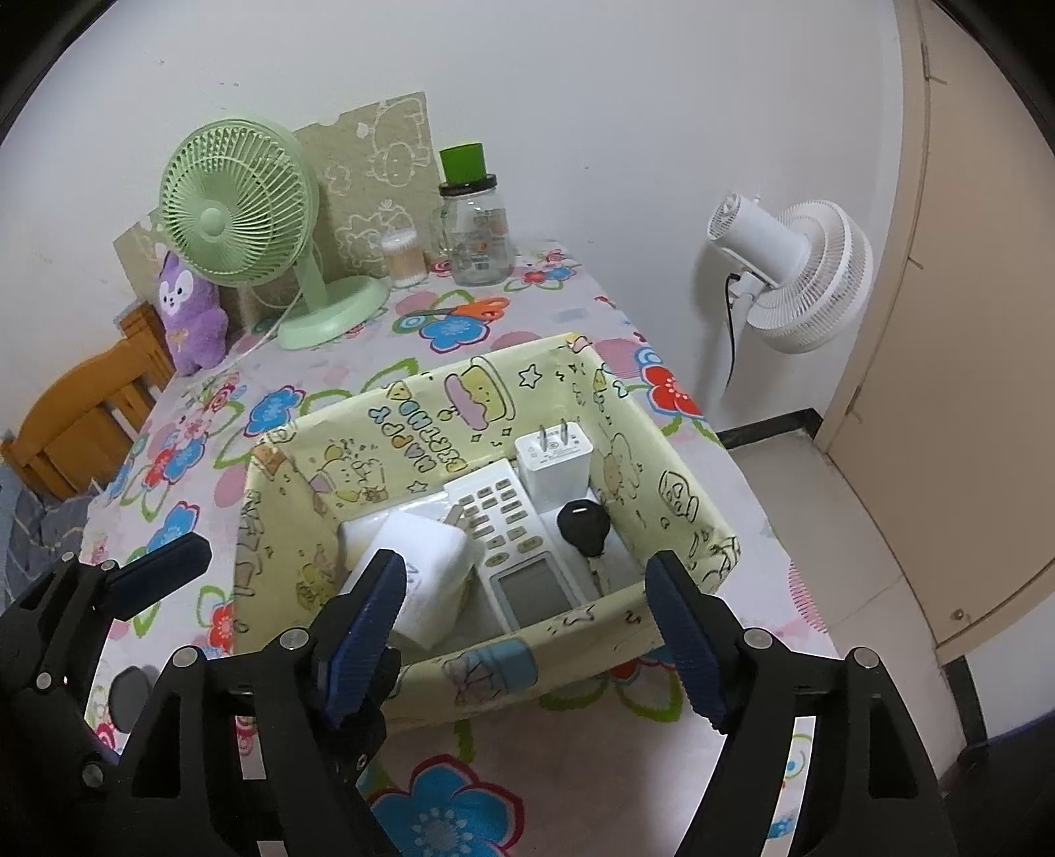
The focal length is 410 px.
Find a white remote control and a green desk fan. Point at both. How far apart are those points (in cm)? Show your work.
White remote control: at (525, 578), depth ≈ 19.9 cm
Green desk fan: at (239, 188), depth ≈ 26.0 cm
Offset across the image ≈ 42.5 cm
Depth offset = 26.0 - 19.9 = 6.1 cm
Distance = √(offset across the image² + depth offset²) = √(42.5² + 6.1²) = 42.9 cm
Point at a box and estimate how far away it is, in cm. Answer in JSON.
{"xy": [382, 447], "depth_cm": 22.2}
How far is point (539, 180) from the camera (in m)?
0.523
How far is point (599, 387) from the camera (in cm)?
19.7
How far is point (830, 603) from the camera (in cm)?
79.0
